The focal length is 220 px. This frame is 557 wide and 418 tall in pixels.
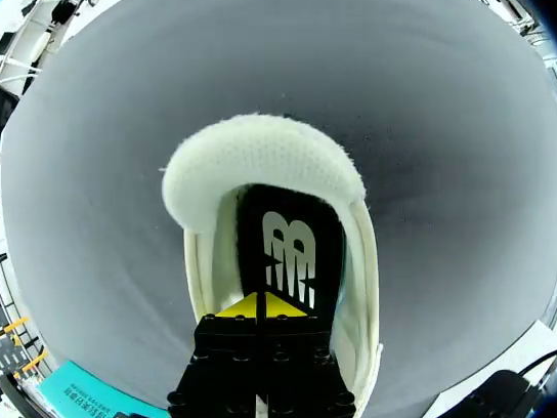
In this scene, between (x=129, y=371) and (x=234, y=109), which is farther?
(x=129, y=371)

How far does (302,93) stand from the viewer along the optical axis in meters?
0.143

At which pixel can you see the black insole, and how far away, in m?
(280, 242), 0.117 m

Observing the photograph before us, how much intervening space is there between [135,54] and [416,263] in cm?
33.6

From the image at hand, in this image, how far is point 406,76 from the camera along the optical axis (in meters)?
0.135

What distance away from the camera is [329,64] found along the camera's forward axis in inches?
5.46

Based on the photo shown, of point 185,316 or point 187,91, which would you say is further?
point 185,316

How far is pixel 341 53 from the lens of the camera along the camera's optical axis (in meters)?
0.137

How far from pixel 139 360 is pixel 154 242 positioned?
0.625 feet

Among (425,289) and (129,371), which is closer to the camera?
(425,289)

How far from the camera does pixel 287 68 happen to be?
14.1 cm

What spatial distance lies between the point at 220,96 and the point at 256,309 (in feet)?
0.486

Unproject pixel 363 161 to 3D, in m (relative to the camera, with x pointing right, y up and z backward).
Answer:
(0.062, 0.034, -0.146)

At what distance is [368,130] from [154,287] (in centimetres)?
22.8

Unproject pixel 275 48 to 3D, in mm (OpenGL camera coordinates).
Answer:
(1, 129, -139)

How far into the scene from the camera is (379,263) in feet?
0.507

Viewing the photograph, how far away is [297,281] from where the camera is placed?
0.392 feet

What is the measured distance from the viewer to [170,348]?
0.181 m
